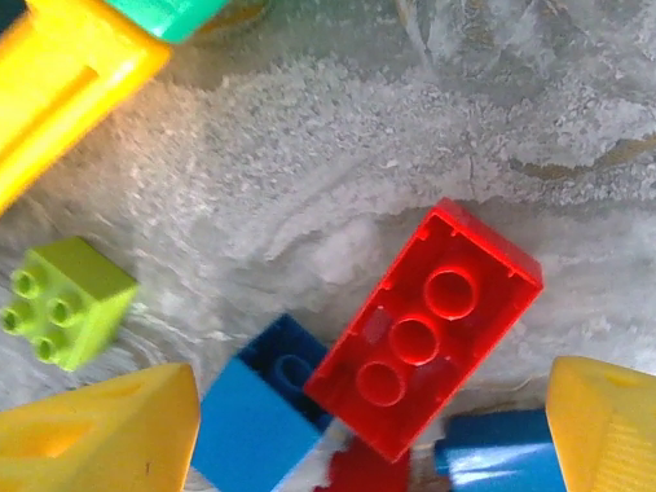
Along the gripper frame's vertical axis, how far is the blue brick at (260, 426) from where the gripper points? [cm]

down 4.1 centimeters

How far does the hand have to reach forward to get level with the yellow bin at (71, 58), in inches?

roughly 2.2 inches

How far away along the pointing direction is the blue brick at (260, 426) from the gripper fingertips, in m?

roughly 0.025 meters

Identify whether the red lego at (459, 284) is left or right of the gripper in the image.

right

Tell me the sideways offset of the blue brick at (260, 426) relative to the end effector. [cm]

left 2.9 centimeters

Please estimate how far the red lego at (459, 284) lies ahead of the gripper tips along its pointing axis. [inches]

roughly 1.4 inches

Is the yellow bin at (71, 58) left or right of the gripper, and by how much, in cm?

left 7.4 centimeters

